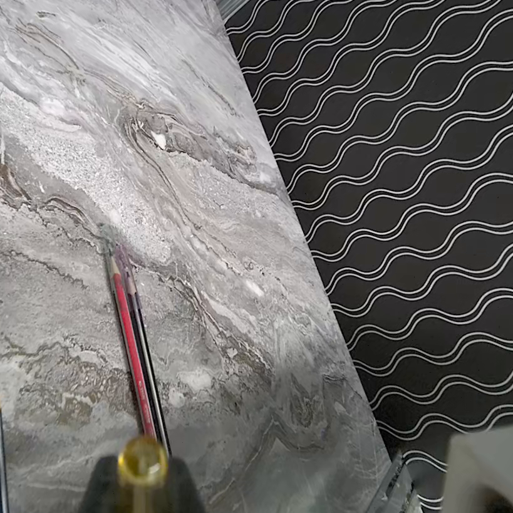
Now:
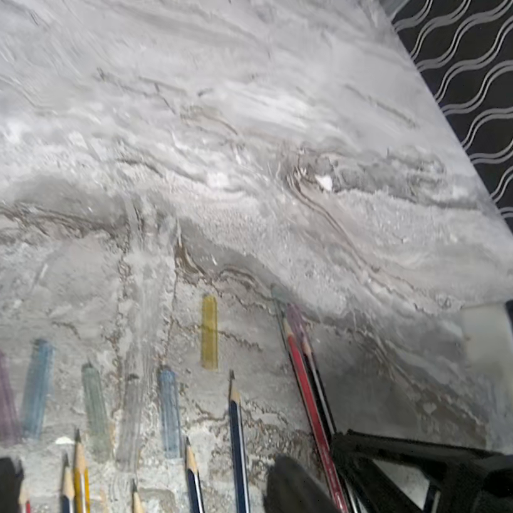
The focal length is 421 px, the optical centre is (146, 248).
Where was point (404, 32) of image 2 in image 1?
[233, 36]
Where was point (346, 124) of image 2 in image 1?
[181, 94]
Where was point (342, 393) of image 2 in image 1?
[161, 335]
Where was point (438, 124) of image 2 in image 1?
[253, 118]
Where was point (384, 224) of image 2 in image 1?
[207, 190]
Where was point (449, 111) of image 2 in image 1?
[261, 112]
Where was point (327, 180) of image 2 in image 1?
[161, 138]
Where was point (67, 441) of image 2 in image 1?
out of view
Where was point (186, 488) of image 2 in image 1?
out of view
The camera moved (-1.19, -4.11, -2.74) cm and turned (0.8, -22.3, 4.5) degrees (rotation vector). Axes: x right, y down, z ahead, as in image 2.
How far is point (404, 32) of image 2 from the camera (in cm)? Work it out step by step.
In image 1: (233, 36)
Lens distortion: small, but non-square pixels can throw off triangulation
Depth by eye ≈ 66.6 cm
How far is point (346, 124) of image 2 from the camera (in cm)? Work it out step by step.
In image 1: (181, 94)
Lens distortion: small, but non-square pixels can throw off triangulation
Depth by eye ≈ 46.5 cm
